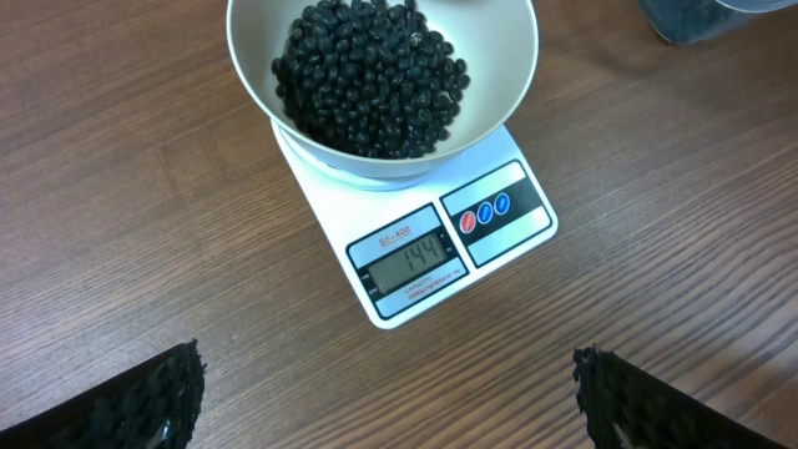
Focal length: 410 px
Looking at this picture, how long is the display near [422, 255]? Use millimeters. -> approx. 51 mm
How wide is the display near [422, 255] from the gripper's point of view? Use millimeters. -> approx. 20 mm
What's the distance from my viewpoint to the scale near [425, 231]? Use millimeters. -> approx. 276 mm
